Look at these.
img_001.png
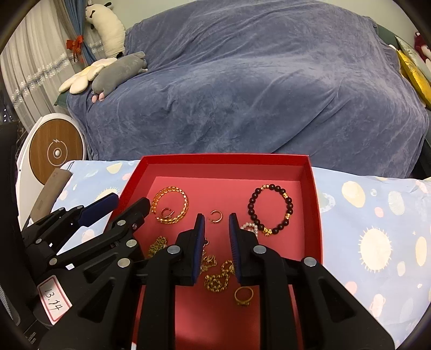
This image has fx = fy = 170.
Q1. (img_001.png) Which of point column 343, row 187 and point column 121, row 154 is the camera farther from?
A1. Point column 121, row 154

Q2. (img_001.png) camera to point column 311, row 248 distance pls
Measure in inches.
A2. About 5.3 inches

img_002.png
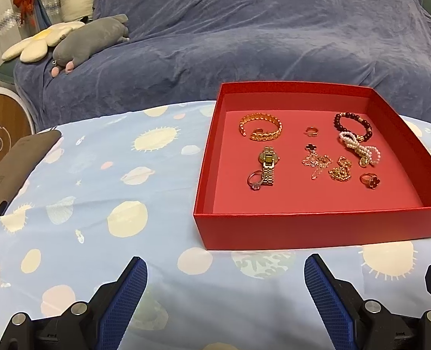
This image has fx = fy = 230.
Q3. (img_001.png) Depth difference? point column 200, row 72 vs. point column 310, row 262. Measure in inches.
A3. About 22.5 inches

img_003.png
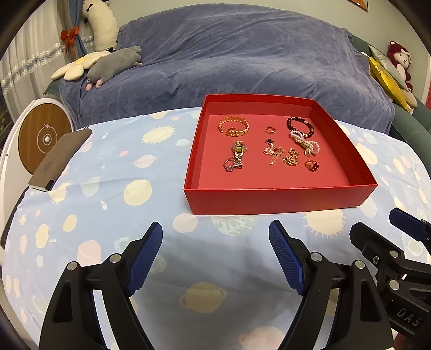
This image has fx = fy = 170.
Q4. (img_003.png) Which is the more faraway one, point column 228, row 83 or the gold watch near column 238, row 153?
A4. Point column 228, row 83

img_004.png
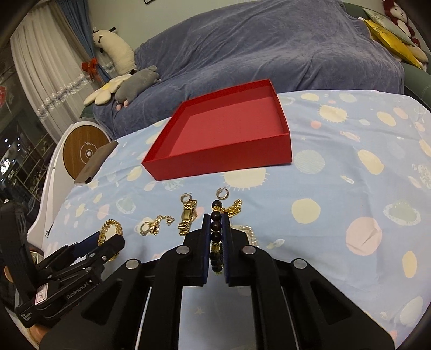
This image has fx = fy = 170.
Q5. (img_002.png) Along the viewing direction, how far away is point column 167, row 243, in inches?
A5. About 7.8 inches

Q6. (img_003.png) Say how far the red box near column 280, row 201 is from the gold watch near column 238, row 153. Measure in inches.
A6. About 4.3 inches

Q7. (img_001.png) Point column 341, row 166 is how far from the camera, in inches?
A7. About 21.8 inches

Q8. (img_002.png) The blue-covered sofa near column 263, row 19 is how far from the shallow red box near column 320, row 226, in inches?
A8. About 41.9 inches

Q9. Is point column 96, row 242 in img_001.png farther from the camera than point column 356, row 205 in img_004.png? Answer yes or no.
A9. No

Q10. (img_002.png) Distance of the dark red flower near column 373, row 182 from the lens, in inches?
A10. About 8.3 inches

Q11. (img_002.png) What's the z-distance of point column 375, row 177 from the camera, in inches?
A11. About 8.2 inches

